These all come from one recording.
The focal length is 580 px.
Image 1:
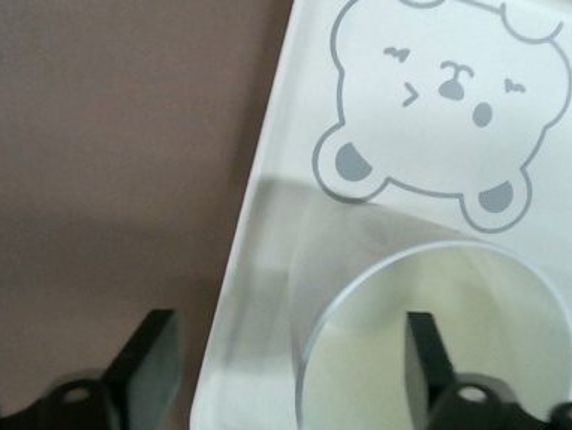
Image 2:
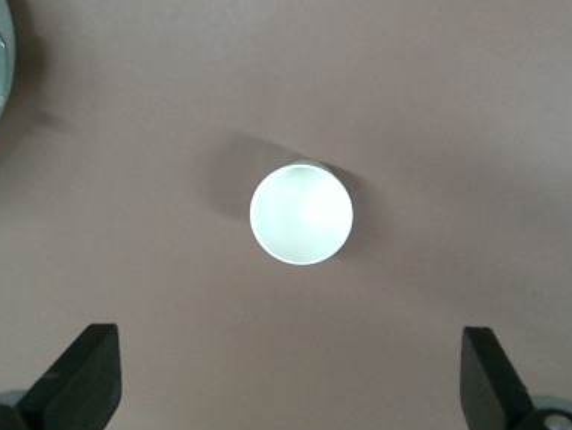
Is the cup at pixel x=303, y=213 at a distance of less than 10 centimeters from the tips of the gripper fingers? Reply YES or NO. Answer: NO
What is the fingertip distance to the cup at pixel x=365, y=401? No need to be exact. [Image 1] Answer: The cup at pixel x=365, y=401 is located 6 centimeters from the end effector's fingertips.
